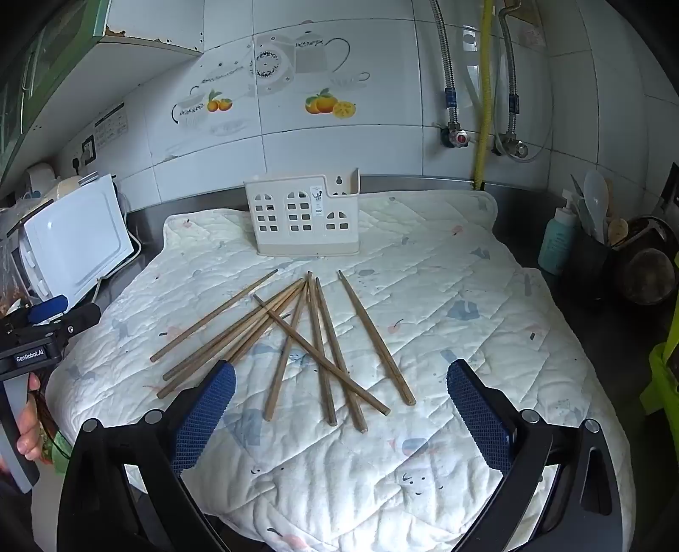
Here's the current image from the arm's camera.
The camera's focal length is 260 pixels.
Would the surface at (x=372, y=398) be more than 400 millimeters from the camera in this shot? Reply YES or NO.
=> NO.
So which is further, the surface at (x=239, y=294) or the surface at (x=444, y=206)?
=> Of the surface at (x=239, y=294) and the surface at (x=444, y=206), the camera is farther from the surface at (x=444, y=206).
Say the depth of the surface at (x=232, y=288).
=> The camera's distance to the surface at (x=232, y=288) comes out to 387 millimeters.
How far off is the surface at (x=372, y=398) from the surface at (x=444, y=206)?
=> The surface at (x=444, y=206) and the surface at (x=372, y=398) are 422 millimeters apart.
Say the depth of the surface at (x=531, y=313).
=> The picture puts the surface at (x=531, y=313) at a depth of 283 millimeters.
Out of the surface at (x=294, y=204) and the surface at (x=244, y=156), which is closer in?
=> Of the surface at (x=294, y=204) and the surface at (x=244, y=156), the lower depth value goes to the surface at (x=294, y=204).
